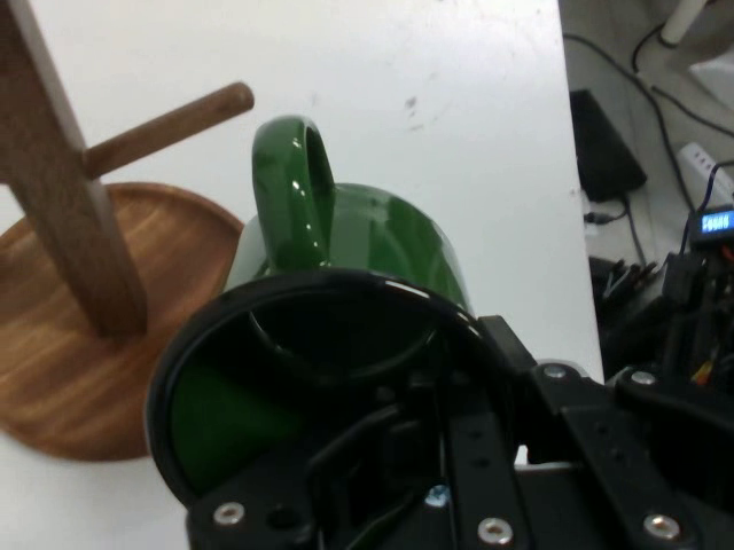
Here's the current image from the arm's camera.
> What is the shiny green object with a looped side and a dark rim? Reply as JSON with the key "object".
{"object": "mug"}
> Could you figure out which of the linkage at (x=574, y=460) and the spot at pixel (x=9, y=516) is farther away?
spot at pixel (x=9, y=516)
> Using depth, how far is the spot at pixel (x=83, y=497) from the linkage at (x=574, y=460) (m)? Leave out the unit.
0.257
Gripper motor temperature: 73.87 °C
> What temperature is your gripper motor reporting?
My gripper motor is reporting 73.87 °C.
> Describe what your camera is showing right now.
A gripper is at a green mug with a dark rim above a white table, next to a wooden stand with a peg and a round base, with cables on the floor beyond the table edge.
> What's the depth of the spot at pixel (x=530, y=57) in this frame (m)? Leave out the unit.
0.474
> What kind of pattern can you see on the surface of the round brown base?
It has a streaky wood grain pattern.
